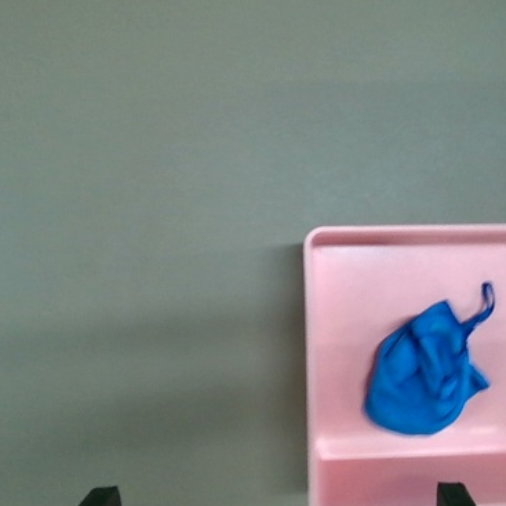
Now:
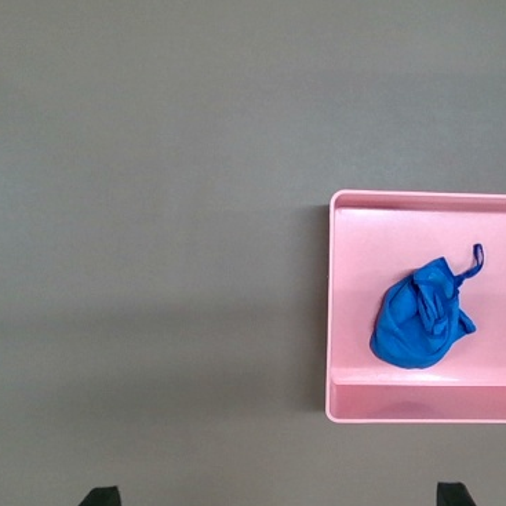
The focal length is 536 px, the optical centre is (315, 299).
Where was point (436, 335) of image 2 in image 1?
[444, 398]
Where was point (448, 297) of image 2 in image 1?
[456, 352]
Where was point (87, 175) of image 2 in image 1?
[7, 218]
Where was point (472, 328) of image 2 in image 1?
[484, 385]
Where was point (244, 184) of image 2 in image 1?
[201, 221]
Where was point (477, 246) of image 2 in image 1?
[486, 285]
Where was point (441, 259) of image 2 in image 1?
[444, 303]
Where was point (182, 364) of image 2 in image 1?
[134, 443]
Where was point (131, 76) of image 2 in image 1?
[57, 96]
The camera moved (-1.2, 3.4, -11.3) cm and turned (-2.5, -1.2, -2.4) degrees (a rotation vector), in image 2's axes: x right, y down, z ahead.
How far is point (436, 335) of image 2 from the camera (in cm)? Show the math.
Same point in image 1: (444, 398)
Lens distortion: small
With the camera's turn undone = (444, 398) rotated by (2.5, 1.2, 2.4) degrees = (451, 380)
Parallax in y = 380 - 335 = 45 px
Pixels from centre = 380 - 299 = 81 px
Depth = (focal length × move down - pixels from centre × move ahead) / parallax = (536 × 3.4 - 81 × (-11.3)) / 45 = (1822.4 - (-915.3)) / 45 = 2737.7 / 45 = 60.8 cm
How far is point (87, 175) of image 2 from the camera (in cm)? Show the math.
Same point in image 1: (7, 218)
Lens distortion: small
With the camera's turn undone = (7, 218) rotated by (2.5, 1.2, 2.4) degrees = (23, 182)
Parallax in x = 23 - 87 = -64 px
Pixels from centre = 23 - 315 = -292 px
Depth = (focal length × move right - pixels from centre × move ahead) / parallax = (536 × (-1.2) - (-292) × (-11.3)) / (-64) = (-643.2 - 3299.6) / (-64) = -3942.8 / (-64) = 61.6 cm
